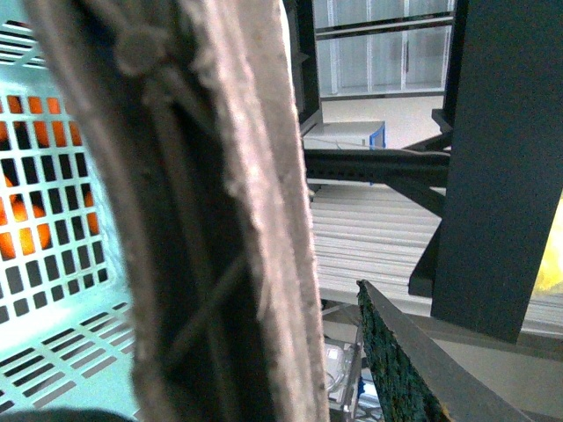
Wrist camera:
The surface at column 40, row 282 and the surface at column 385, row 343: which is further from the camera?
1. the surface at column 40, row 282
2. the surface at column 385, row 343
1.
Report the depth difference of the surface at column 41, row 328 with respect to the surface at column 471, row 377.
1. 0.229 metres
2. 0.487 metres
1.
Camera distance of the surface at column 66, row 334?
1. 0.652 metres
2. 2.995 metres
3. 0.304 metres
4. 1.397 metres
3.
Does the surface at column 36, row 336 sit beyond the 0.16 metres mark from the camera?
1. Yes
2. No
1.
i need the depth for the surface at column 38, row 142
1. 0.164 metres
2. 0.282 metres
2.
